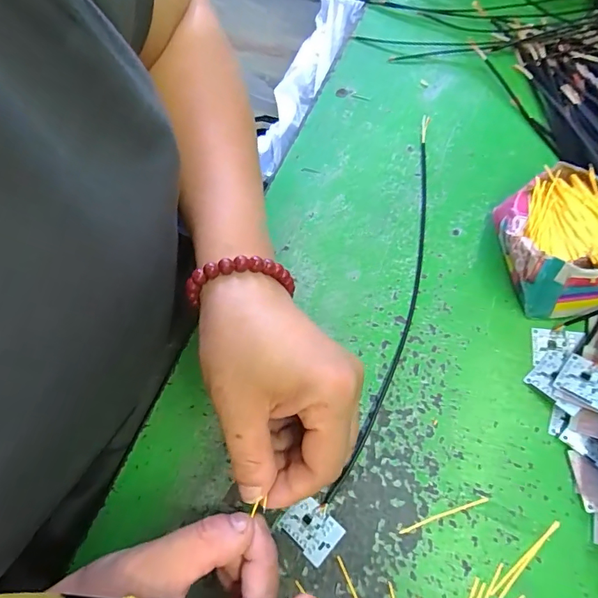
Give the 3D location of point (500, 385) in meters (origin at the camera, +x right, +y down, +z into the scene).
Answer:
(0.124, 0.053, 0.268)

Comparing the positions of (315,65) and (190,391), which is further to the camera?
(315,65)

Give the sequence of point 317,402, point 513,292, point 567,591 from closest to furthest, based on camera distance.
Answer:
point 317,402 < point 567,591 < point 513,292

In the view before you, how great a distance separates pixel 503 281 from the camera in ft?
0.954

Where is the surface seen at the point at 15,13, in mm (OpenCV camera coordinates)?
(-93, -94, 144)

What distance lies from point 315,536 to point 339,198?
8.82 inches

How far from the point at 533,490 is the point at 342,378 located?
0.143 metres

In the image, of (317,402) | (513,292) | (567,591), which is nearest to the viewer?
(317,402)

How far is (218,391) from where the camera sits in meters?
0.203

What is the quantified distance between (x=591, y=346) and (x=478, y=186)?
0.426 ft

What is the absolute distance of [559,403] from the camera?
0.835ft

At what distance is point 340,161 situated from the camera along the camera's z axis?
0.336 m

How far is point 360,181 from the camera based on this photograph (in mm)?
328

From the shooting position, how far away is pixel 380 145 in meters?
0.338

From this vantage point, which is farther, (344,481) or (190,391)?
(190,391)

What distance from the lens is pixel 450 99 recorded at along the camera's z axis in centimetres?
34.5

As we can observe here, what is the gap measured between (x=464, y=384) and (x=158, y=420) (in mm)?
195

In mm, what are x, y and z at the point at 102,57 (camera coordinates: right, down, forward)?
(-76, -93, 168)

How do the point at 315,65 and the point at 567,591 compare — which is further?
the point at 315,65

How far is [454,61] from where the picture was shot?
357mm

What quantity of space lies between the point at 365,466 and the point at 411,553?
0.050 metres

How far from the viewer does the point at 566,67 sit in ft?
1.085

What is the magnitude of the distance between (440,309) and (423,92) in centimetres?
18.4
